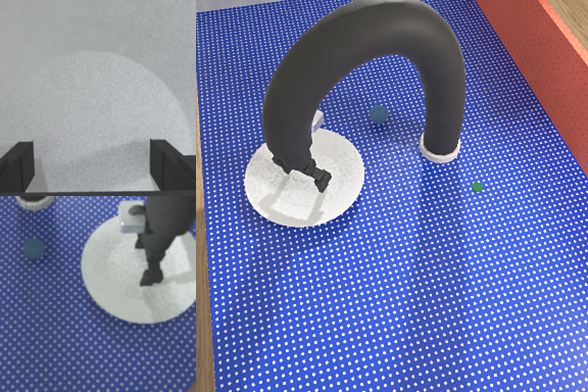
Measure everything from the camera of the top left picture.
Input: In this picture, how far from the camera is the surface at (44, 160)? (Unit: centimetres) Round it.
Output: 15 cm.
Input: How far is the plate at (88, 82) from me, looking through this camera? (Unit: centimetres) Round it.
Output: 15 cm.
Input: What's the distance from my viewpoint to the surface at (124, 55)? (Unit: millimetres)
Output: 147 mm.
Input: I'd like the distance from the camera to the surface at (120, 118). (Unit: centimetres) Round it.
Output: 15 cm.
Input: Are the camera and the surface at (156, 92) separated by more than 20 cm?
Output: No.
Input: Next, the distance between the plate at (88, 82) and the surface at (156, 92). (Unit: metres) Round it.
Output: 0.05 m.
